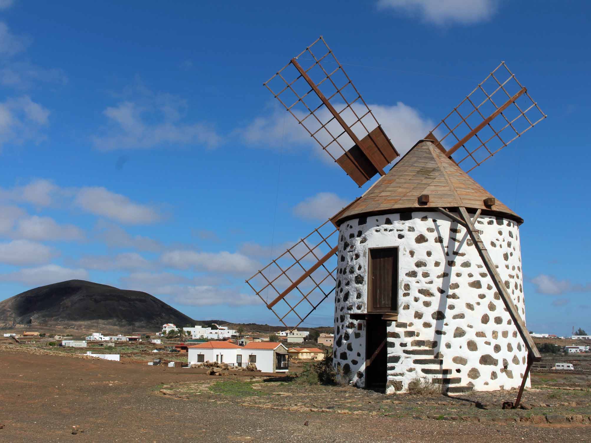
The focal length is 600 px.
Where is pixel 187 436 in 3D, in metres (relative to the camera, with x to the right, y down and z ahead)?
(-1.38, 2.76, 7.61)

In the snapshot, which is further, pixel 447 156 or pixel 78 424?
pixel 447 156

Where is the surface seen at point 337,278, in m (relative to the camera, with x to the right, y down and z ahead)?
(1.05, 1.42, 14.81)

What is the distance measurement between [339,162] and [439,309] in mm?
6306

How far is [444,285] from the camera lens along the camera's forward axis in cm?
1252

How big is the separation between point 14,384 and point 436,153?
11.8 m

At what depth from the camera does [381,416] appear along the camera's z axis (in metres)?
9.28

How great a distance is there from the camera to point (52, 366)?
18.6m

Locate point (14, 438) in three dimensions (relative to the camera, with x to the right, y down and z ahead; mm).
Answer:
(-3452, 2663, 7265)

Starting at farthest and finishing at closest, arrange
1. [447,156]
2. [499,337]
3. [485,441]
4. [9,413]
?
[447,156], [499,337], [9,413], [485,441]

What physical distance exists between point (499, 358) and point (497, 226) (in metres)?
2.90

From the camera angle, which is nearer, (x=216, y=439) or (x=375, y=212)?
(x=216, y=439)

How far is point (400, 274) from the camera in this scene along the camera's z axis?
1286 cm

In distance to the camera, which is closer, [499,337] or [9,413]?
[9,413]

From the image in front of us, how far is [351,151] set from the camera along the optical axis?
1739 centimetres

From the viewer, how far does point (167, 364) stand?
35.9m

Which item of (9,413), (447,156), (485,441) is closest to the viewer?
(485,441)

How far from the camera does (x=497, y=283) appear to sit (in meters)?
11.1

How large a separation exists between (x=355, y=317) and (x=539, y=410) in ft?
14.5

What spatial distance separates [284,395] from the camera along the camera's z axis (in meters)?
12.0

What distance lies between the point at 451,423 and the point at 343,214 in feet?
22.7

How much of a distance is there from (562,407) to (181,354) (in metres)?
46.8

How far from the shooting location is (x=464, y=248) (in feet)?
41.7
